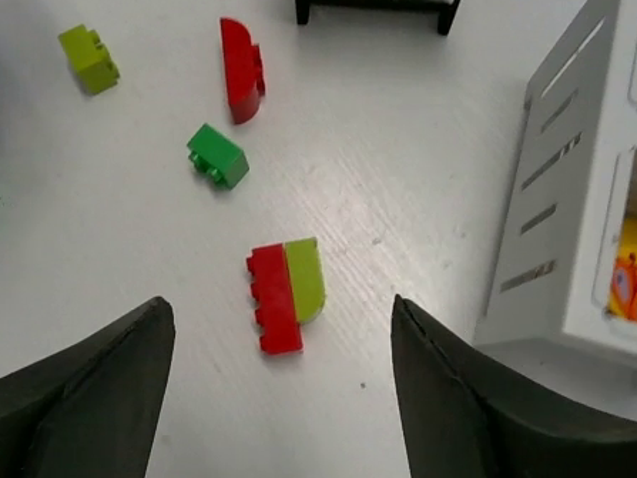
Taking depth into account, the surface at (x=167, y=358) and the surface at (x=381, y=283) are 23 centimetres apart.
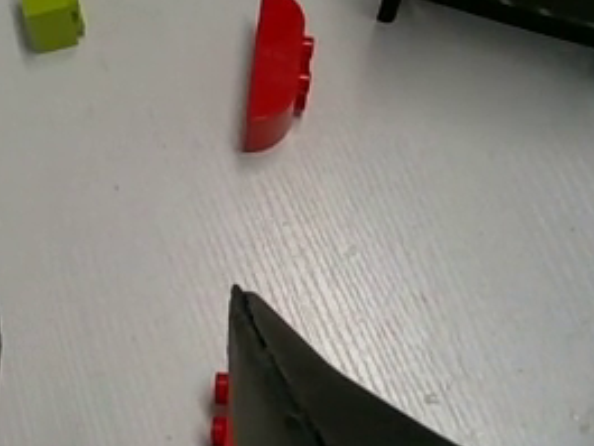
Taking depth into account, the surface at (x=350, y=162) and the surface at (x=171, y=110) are 8 centimetres apart.
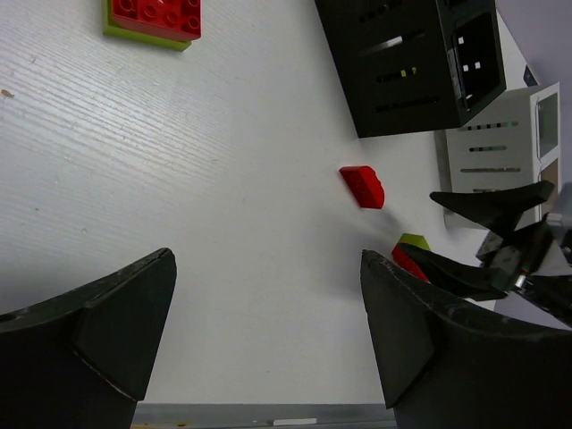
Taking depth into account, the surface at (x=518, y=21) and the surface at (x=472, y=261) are 45 centimetres apart.
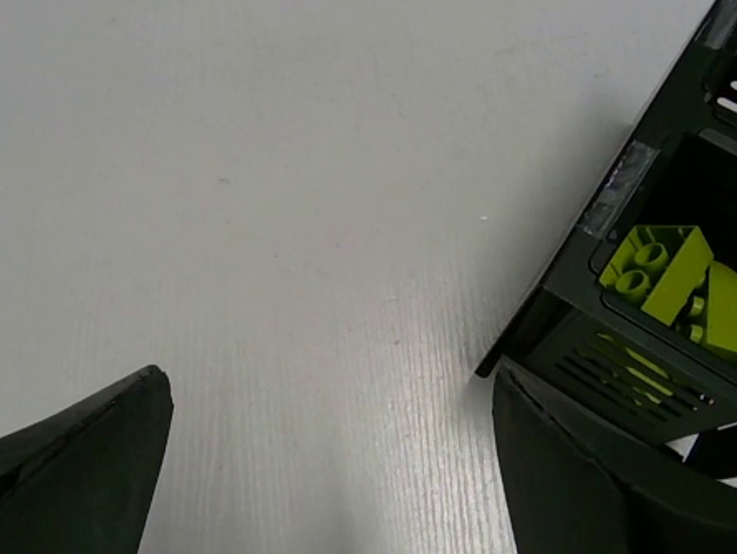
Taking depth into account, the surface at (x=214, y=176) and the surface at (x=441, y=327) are 16 centimetres apart.
